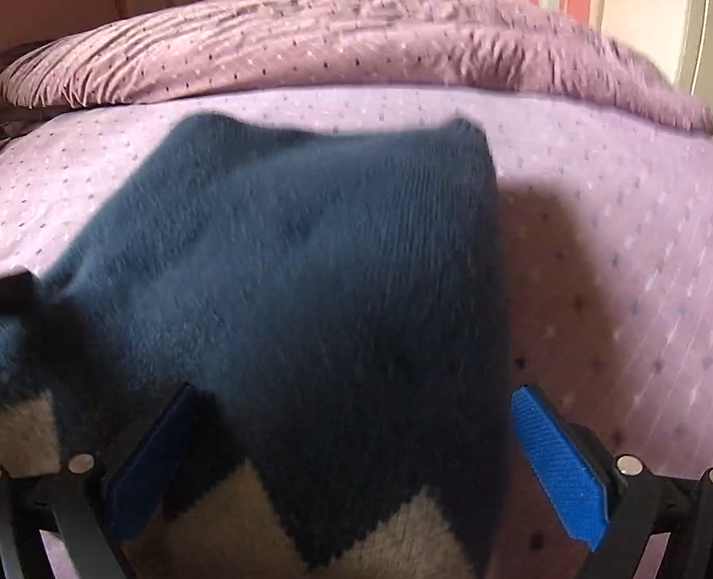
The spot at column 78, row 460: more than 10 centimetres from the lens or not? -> nope
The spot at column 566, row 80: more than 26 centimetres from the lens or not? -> yep
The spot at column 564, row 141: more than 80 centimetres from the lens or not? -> nope
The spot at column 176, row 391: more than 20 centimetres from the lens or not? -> nope
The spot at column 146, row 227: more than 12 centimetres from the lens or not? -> yep
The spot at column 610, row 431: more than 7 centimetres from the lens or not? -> yep
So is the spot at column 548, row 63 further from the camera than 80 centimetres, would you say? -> nope
